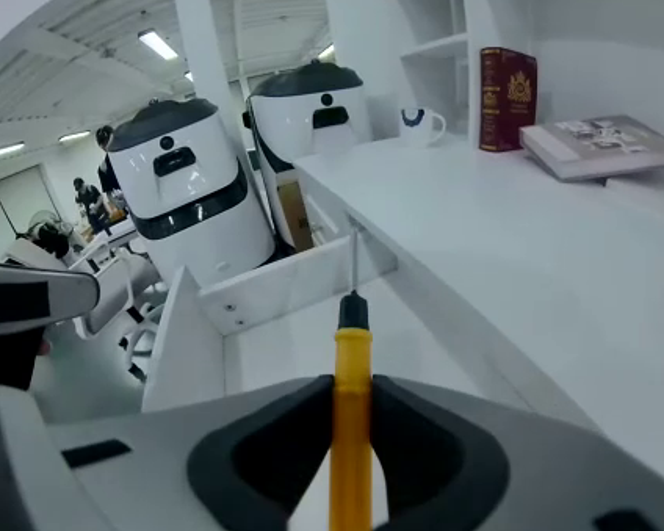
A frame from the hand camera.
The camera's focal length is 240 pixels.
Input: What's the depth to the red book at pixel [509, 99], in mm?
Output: 358 millimeters.
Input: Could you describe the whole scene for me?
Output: A gripper in the foreground holds a yellow pen-like object with a black tip in front of an open white drawer. On the white desktop to the right are a white mug, an upright dark red book and a thick grey book lying flat. Behind the drawer stand two white machines with dark tops, in a bright room with ceiling lights, chairs and people in the distance.
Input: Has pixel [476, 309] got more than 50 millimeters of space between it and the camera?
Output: Yes.
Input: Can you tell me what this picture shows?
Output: A gripper holds a yellow, black-tipped pen-like object over an open white drawer, with a white desk and two white robot-like machines nearby.
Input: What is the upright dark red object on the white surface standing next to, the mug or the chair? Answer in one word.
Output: Mug
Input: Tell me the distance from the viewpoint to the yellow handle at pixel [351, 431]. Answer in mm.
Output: 97 millimeters.
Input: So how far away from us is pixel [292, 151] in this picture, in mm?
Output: 981 millimeters.
